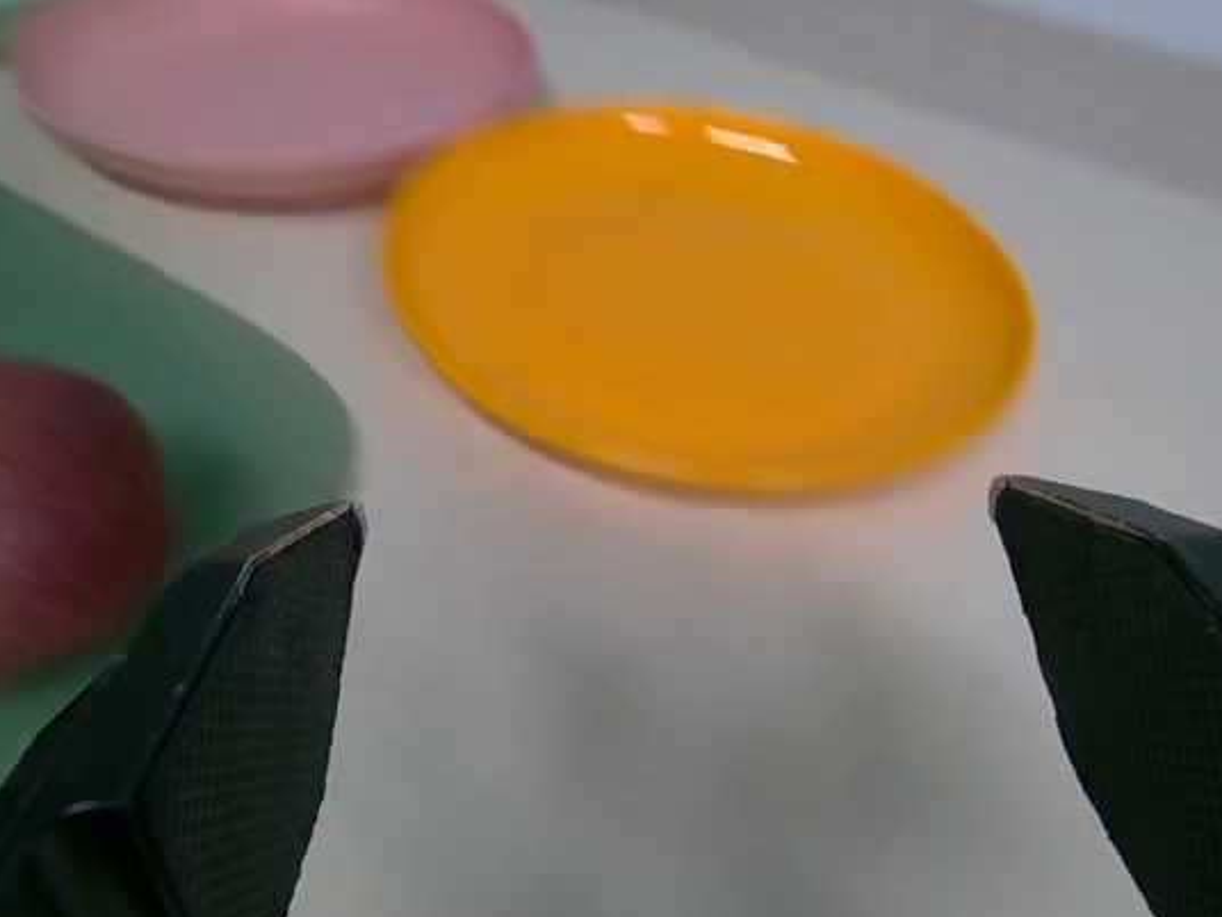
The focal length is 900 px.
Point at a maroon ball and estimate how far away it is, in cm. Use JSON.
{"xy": [21, 534], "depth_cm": 15.0}
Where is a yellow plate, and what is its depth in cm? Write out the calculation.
Position in the image: (710, 299)
Edges: (389, 238), (1027, 361)
Size in pixels = sqrt((1027 - 389)^2 + (361 - 238)^2) = 650 px
True size ≈ 20.3 cm
Distance = focal length * true size / size in pixels = 900 * 20.3 / 650 = 28.1 cm
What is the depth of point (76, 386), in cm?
17.0
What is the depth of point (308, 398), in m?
0.252
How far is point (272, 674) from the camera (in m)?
0.075
